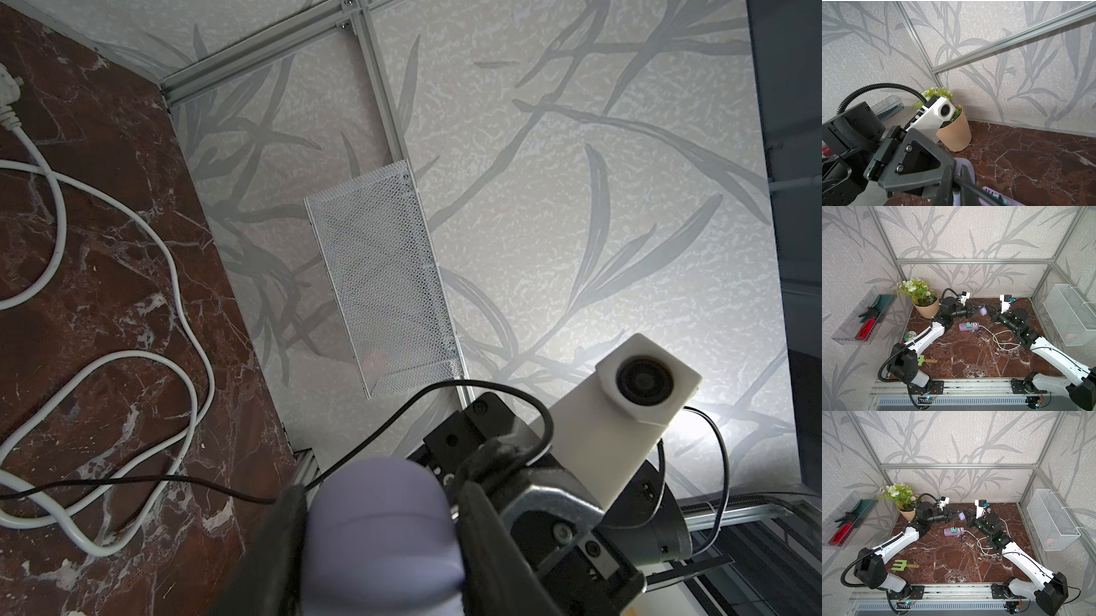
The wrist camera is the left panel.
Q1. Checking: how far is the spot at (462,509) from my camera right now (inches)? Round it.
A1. 3 in

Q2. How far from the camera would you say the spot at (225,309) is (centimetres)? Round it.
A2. 58 cm

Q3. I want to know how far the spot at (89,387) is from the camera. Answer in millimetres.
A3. 330 mm

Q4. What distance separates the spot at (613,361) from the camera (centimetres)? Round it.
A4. 18 cm

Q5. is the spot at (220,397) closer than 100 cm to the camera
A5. yes

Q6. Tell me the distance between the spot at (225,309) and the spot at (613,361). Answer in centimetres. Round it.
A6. 59 cm

